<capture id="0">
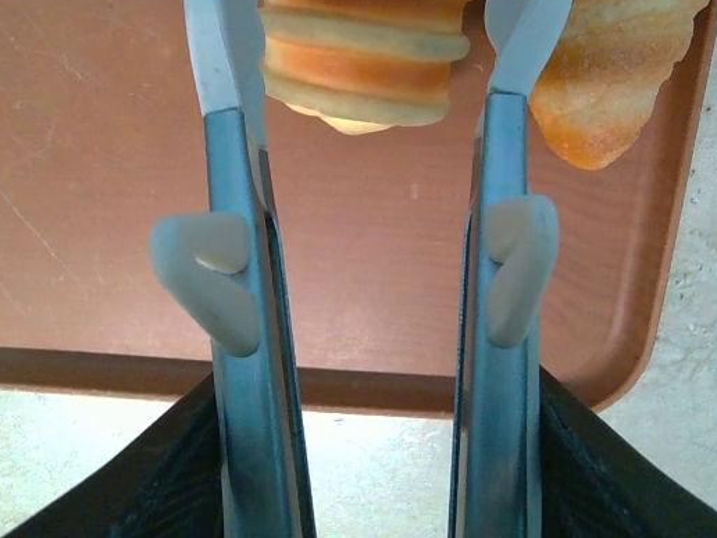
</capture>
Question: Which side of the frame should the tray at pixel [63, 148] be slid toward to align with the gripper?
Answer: right

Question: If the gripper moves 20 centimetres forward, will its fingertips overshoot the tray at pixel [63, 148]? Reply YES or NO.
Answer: YES

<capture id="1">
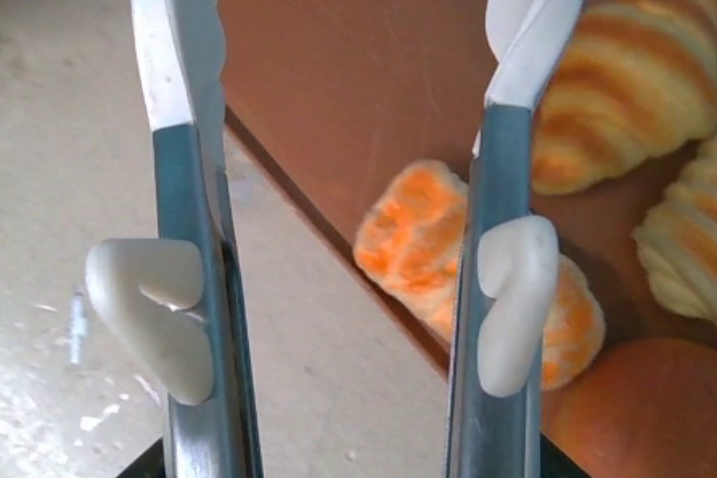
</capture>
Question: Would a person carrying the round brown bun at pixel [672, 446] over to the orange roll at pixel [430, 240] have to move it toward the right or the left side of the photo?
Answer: left

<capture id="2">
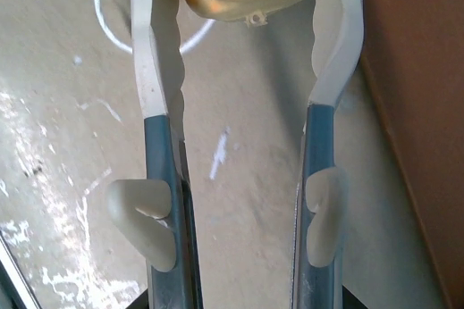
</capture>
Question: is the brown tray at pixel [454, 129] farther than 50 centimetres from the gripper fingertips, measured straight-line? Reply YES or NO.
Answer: NO

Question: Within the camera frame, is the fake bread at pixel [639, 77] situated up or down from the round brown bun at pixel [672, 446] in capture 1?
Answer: up

